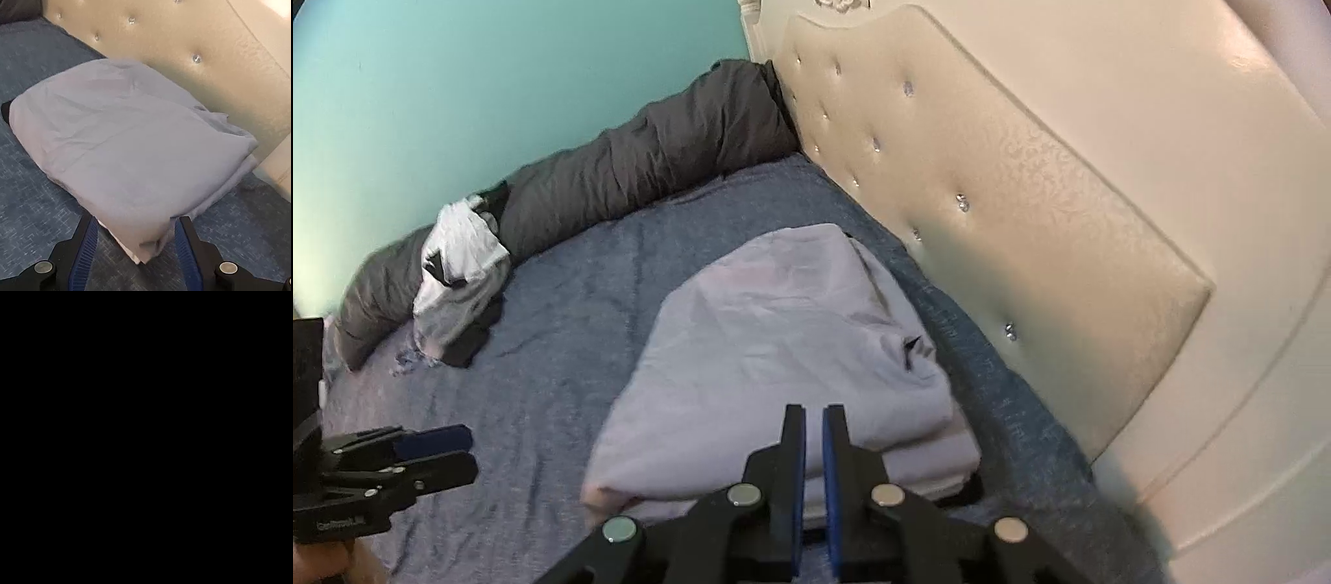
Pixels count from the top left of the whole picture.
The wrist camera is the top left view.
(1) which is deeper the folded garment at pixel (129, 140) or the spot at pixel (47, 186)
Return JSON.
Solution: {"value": "spot at pixel (47, 186)"}
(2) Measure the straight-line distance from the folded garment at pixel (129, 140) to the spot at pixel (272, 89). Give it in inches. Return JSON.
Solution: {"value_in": 12.1}
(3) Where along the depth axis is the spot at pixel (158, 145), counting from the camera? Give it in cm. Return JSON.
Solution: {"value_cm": 27.2}
